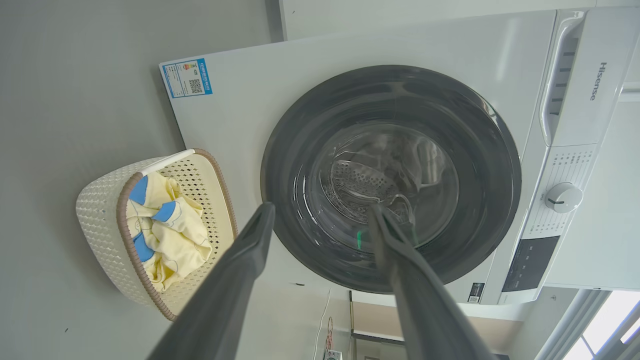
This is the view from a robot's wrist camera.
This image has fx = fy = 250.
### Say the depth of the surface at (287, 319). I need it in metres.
Approximately 1.391 m.

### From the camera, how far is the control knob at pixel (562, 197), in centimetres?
It's about 44.0 cm away.

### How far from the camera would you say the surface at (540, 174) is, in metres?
About 0.445 m.

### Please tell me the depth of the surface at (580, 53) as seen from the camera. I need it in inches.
Approximately 13.8 in.

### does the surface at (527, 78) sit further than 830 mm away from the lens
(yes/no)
no

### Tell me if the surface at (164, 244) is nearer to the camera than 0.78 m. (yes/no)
yes

